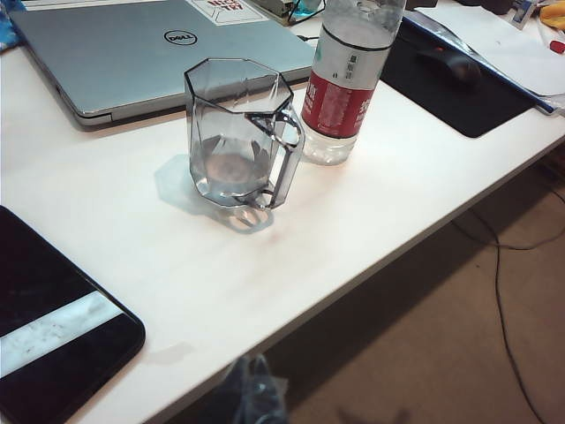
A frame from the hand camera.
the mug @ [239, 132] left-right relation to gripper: Left
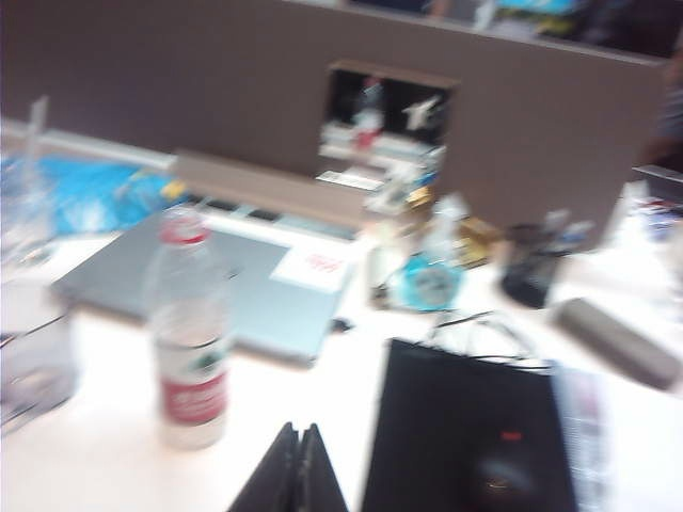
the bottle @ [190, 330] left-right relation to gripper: Left
